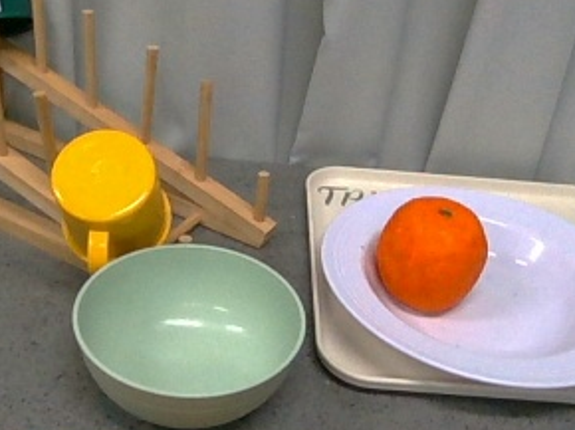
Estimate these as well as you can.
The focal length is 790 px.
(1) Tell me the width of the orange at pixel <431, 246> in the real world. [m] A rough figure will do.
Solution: The orange at pixel <431, 246>: about 0.07 m.
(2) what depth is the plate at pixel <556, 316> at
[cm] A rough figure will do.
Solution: About 58 cm from the camera.
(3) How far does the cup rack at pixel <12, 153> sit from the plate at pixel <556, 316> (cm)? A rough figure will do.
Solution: Somewhere around 42 cm.
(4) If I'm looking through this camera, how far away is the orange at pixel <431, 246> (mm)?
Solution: Roughly 523 mm.
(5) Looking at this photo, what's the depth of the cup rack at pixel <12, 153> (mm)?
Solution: 599 mm from the camera.
